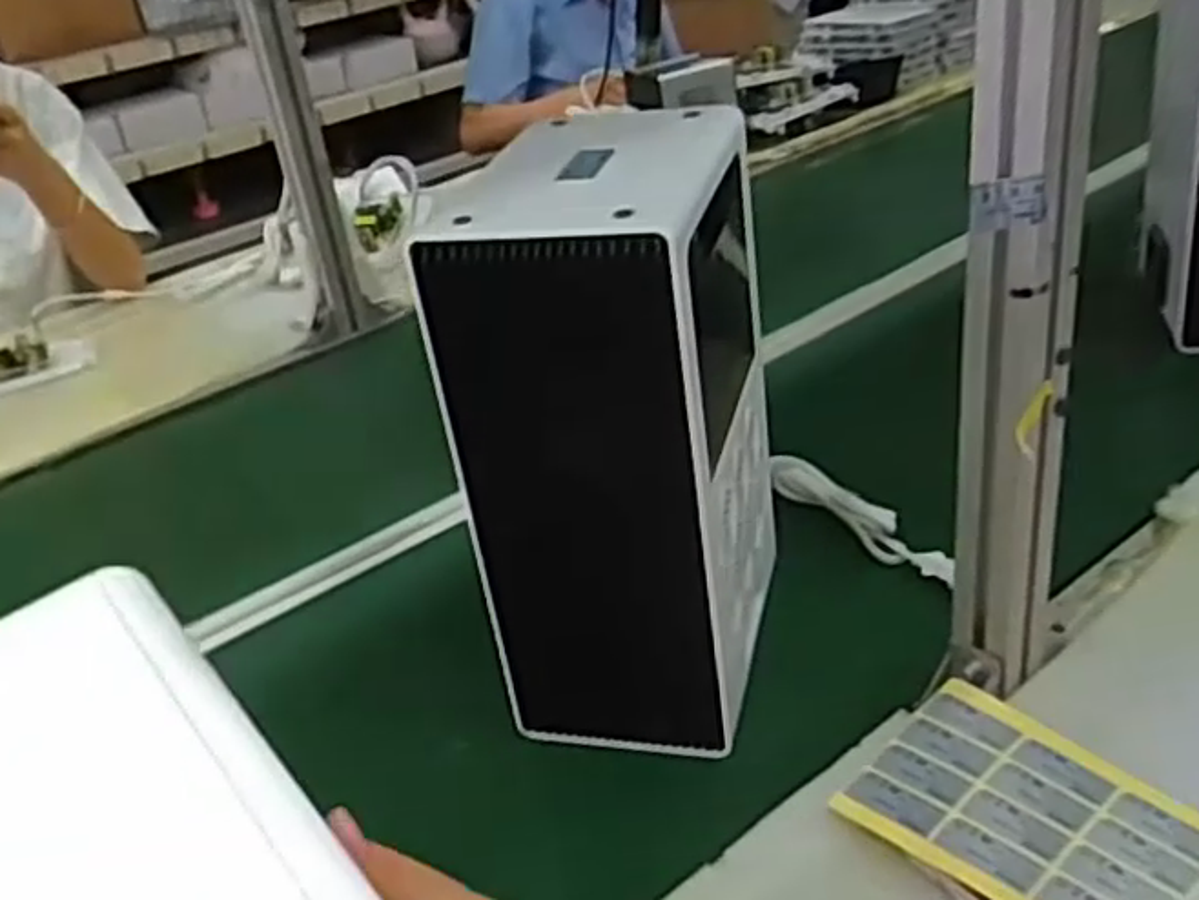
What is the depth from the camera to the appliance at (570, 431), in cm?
69.9
